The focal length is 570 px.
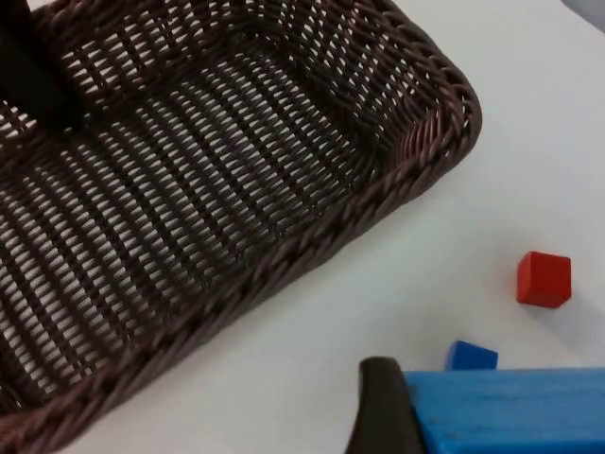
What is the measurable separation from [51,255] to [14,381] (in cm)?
9.0

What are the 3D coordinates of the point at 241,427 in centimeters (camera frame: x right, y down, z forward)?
(-3.9, 12.1, 37.9)

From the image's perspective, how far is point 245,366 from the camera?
15.61 inches

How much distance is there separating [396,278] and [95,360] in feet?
0.710

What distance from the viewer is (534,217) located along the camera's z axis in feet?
1.486

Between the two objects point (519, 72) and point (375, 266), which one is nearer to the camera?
point (375, 266)

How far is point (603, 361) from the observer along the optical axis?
1.321 feet

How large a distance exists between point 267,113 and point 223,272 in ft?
0.467

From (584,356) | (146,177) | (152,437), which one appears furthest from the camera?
(146,177)

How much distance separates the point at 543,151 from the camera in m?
0.480

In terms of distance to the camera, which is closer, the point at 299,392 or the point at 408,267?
the point at 299,392

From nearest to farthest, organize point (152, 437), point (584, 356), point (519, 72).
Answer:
point (152, 437) < point (584, 356) < point (519, 72)

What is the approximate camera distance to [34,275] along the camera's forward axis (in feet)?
1.337

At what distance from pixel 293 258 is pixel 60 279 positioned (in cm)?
22.8

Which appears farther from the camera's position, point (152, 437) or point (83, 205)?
point (83, 205)

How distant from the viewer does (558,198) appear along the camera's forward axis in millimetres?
461

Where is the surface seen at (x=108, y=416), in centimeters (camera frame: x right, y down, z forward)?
(-12.6, 11.3, 38.0)

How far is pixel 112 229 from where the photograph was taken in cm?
42.4

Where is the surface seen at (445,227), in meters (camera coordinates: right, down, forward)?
(0.112, -0.012, 0.447)

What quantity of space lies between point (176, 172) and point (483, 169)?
0.246 metres

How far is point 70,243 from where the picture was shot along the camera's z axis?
1.377 feet

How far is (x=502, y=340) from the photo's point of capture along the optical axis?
0.409 meters

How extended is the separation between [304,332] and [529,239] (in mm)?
188
